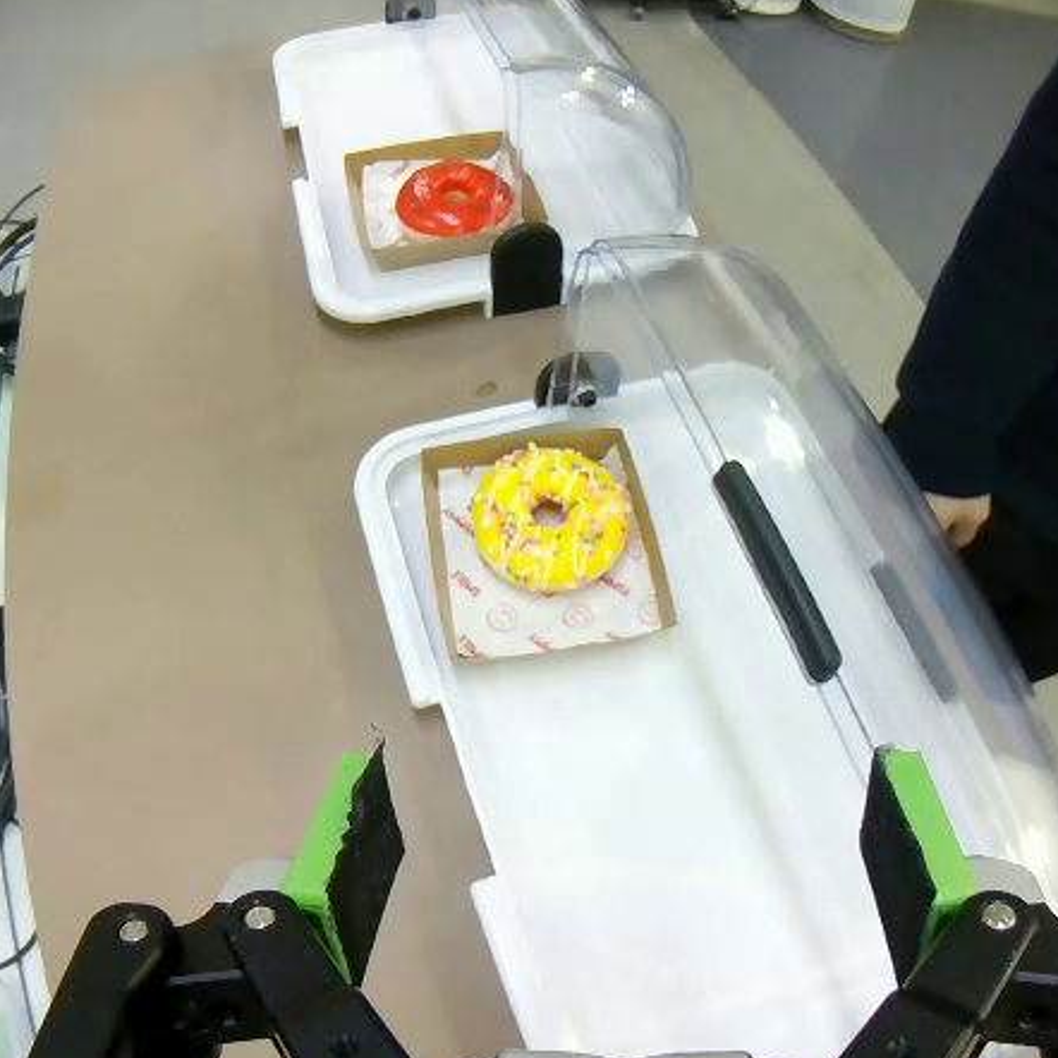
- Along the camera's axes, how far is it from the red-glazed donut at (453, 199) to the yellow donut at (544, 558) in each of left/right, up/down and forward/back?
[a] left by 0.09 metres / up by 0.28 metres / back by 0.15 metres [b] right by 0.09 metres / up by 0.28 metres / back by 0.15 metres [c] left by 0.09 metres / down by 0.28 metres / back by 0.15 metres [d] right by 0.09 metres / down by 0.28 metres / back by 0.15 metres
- d
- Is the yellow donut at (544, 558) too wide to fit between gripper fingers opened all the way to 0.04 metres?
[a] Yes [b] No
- a
